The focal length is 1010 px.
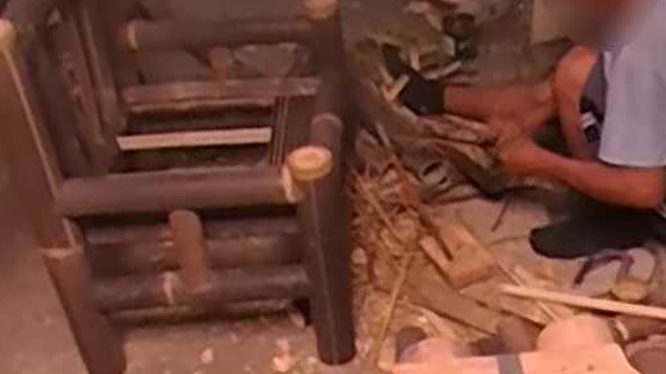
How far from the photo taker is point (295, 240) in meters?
1.918

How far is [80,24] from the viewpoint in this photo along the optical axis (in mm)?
2444

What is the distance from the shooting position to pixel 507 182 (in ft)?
8.044

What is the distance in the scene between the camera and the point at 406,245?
7.708 feet

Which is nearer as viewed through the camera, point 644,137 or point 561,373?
point 561,373

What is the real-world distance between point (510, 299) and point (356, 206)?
47.0 cm

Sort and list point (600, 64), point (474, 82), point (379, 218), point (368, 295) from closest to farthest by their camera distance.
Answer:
point (600, 64)
point (368, 295)
point (379, 218)
point (474, 82)

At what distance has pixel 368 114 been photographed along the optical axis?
261.4 centimetres

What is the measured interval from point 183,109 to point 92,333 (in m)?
0.600

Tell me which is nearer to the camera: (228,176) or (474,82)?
(228,176)

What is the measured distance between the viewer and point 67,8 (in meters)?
2.357

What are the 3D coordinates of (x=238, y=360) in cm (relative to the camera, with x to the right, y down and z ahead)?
(-19.4, 35.7, 207.6)

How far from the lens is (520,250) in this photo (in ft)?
7.696

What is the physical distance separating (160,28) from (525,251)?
0.996m

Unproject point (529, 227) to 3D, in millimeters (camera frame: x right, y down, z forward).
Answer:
(468, 96, 2375)

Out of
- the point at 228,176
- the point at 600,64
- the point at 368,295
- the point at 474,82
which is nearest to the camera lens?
the point at 228,176

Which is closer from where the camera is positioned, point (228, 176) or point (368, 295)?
point (228, 176)

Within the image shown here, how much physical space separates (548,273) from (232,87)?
2.822 ft

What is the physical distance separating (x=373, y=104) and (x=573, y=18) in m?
0.673

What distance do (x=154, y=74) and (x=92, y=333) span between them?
752 millimetres

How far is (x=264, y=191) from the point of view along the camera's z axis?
1.810 meters

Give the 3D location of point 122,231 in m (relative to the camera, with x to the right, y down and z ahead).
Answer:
(-0.389, 0.083, 1.894)

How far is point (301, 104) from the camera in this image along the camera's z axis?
2.310 m
